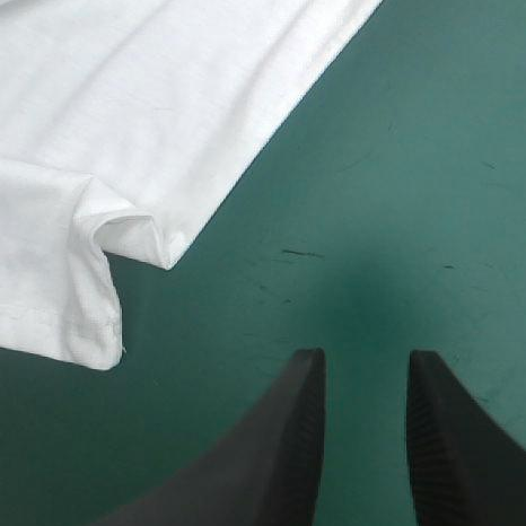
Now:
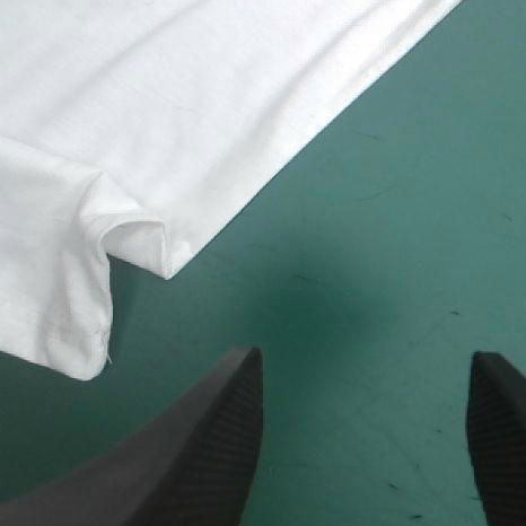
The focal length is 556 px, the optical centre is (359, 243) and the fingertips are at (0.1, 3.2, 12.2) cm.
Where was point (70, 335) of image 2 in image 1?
[86, 330]
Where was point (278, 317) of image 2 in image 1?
[277, 292]
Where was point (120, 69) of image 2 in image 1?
[99, 81]
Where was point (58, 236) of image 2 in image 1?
[63, 242]
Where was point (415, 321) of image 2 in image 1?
[410, 279]
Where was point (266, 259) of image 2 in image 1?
[258, 239]
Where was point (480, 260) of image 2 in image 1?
[466, 211]
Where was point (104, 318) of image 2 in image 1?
[112, 311]
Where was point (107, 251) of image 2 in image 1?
[105, 249]
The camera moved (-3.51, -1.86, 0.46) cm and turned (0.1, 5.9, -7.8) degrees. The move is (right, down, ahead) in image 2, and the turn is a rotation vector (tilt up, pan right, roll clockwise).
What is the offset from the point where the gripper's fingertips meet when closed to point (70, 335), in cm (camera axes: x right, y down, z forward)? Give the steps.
Same point in image 1: (86, 330)
Lens distortion: small
Corrected for the turn = (86, 330) rotated by (-0.1, -5.9, 7.8) degrees = (1, 292)
Shift in x = 1 - 70 = -69 px
Pixels from centre = 1 - 359 = -358 px
Depth = (focal length × move right - pixels from centre × move ahead) / shift = (556 × (-3.51) - (-358) × 0.46) / (-69) = (-1951.56 - (-164.68)) / (-69) = -1786.88 / (-69) = 25.9 cm
Right of the camera ≈ -13.3 cm
Down from the camera ≈ 4.2 cm
Offset = (right, down, depth) - fingertips = (-13.3, 4.2, 25.9) - (0.1, 3.2, 12.2) = (-13.4, 1.0, 13.7) cm
Between the fingers? no
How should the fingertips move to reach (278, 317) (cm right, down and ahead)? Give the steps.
Same point in image 1: (277, 292)
Lens distortion: small
Corrected for the turn = (277, 292) rotated by (-0.1, -5.9, 7.8) degrees = (211, 278)
Shift in x = 211 - 278 = -67 px
Pixels from centre = 211 - 359 = -148 px
Depth = (focal length × move right - pixels from centre × move ahead) / shift = (556 × (-3.51) - (-148) × 0.46) / (-67) = (-1951.56 - (-68.08)) / (-67) = -1883.48 / (-67) = 28.1 cm
Right of the camera = (x - centre x) × depth / focal length = (278 - 359) × 28.1 / 556 = -4.1 cm
Down from the camera = (y - centre y) × depth / focal length = (317 - 243) × 28.1 / 556 = 3.7 cm
Offset = (right, down, depth) - fingertips = (-4.1, 3.7, 28.1) - (0.1, 3.2, 12.2) = (-4.2, 0.5, 15.9) cm
Between the fingers? no
